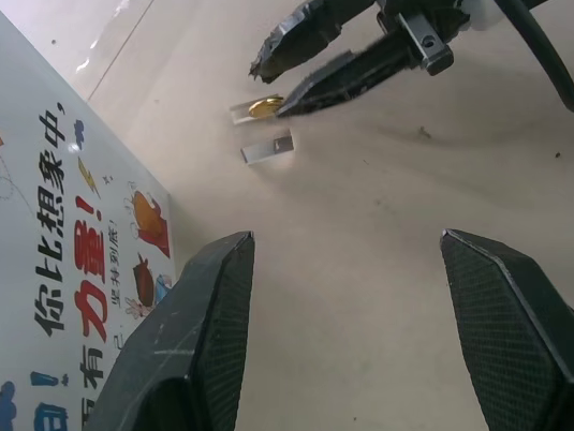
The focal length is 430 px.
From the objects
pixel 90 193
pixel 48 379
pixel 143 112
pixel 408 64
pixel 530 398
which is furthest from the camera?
pixel 143 112

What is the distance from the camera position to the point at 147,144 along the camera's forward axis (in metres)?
0.270

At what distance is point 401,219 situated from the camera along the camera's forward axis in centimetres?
22.1

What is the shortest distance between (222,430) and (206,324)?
1.9cm

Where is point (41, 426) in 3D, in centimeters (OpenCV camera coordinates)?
(-5.8, 5.0, 10.1)

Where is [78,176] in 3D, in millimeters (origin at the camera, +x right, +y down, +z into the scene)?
(-74, -14, 154)

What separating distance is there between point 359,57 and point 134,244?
0.461 feet

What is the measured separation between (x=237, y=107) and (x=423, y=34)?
0.124m

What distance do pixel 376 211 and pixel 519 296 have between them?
16.0cm

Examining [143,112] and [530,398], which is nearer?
[530,398]

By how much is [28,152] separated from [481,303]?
131mm

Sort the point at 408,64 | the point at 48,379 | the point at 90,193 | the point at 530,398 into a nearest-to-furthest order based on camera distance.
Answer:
the point at 530,398 < the point at 48,379 < the point at 90,193 < the point at 408,64

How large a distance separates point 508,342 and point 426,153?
17.8cm

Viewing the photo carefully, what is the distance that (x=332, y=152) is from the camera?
9.62 inches

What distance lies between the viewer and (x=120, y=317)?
15.6 cm

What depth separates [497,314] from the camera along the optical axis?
0.072 m

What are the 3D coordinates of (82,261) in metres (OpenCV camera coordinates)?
(-0.067, 0.015, 0.142)

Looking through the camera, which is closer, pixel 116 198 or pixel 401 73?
pixel 116 198

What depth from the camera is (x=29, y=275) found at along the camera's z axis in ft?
0.377

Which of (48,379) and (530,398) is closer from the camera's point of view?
(530,398)

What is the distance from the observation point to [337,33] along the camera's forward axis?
9.34 inches

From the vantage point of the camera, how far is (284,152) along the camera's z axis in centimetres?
25.0

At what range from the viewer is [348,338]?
195mm
